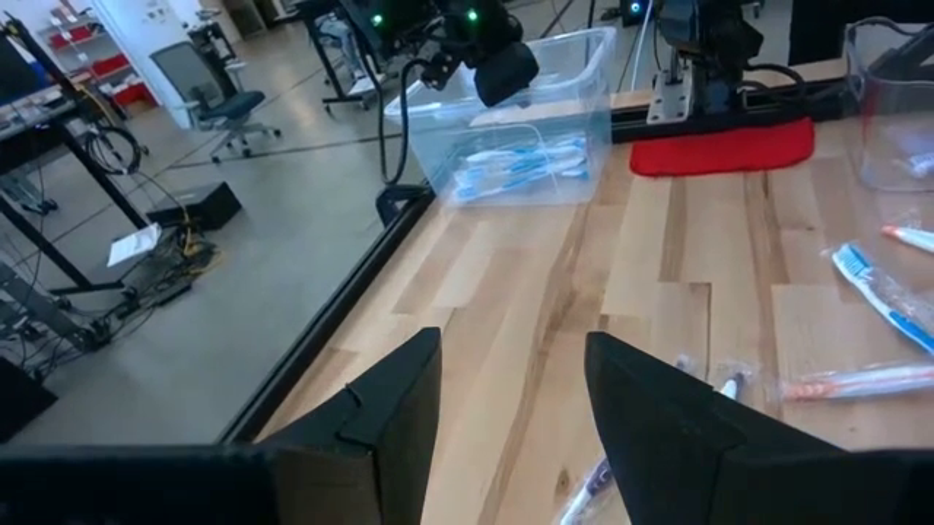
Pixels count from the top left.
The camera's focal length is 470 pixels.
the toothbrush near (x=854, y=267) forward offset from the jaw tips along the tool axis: 240 mm.
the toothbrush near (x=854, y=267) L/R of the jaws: Right.
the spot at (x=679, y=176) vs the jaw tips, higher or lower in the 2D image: Higher.
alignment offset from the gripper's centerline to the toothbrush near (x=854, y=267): 282 mm right, then 67 mm down.
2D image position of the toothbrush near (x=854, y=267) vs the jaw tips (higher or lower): Higher.
